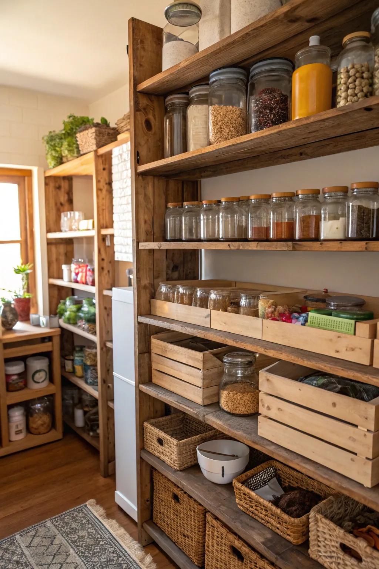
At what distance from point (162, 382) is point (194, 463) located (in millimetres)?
372

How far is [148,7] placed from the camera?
2.07m

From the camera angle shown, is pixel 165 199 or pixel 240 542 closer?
pixel 240 542

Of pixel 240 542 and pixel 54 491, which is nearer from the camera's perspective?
pixel 240 542

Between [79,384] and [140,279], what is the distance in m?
1.49

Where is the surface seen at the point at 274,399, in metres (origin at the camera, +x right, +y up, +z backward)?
(0.28, -0.37, -1.35)

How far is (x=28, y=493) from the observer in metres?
2.52

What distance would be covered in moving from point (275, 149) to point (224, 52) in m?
0.38

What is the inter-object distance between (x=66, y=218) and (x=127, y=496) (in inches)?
79.6

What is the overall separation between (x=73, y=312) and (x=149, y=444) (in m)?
1.49

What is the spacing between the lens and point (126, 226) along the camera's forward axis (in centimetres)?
244

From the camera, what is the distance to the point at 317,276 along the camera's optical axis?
1.67m

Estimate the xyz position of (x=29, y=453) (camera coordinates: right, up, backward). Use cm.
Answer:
(-115, -121, -302)

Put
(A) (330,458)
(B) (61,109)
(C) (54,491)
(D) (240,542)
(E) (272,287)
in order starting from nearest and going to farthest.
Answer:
(A) (330,458) < (D) (240,542) < (E) (272,287) < (C) (54,491) < (B) (61,109)

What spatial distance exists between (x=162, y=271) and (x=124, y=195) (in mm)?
676

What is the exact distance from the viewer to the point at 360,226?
117cm

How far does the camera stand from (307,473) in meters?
1.22

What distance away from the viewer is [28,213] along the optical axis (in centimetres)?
353

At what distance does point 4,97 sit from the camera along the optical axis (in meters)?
3.09

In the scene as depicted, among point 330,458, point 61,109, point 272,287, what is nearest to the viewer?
point 330,458

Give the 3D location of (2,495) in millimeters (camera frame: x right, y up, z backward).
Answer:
(-1122, -1264, -2520)

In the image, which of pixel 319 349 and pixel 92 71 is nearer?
pixel 319 349

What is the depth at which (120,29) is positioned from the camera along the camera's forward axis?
224 cm
